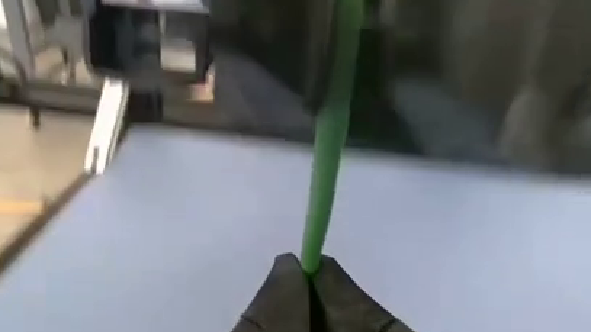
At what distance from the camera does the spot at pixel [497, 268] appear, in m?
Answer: 0.378m
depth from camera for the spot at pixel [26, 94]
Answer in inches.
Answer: 22.2in
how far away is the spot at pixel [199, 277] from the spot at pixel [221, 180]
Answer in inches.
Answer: 5.5in
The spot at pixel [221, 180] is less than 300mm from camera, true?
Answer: no
